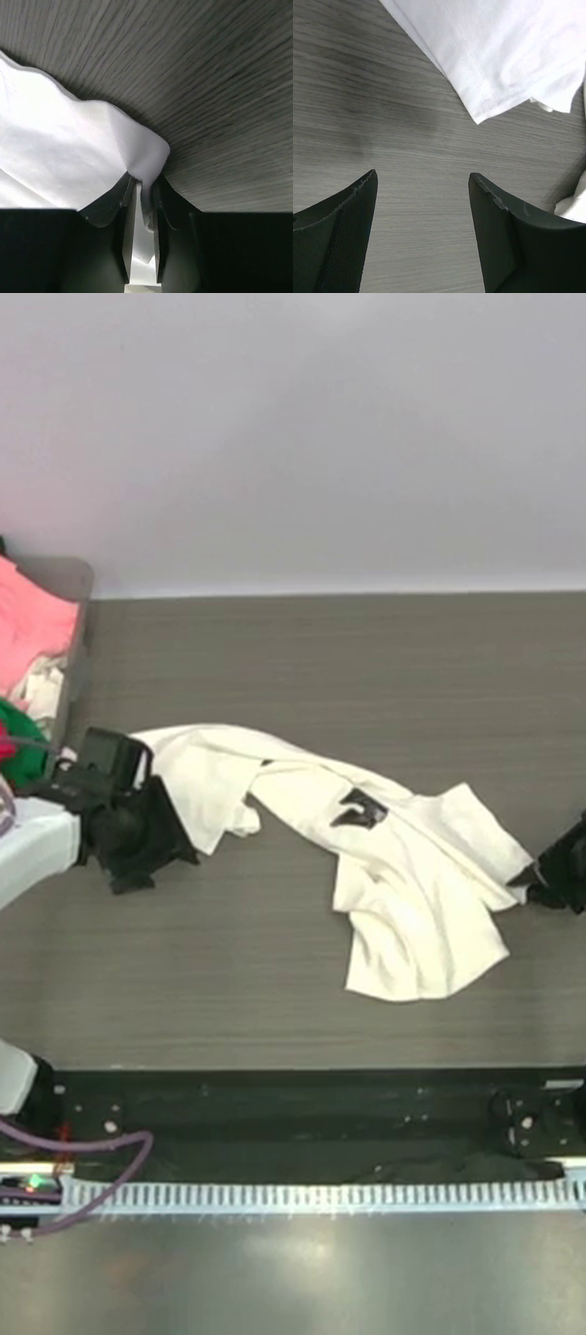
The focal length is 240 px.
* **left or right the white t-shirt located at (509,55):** Right
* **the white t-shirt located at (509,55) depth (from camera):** 14.5 cm
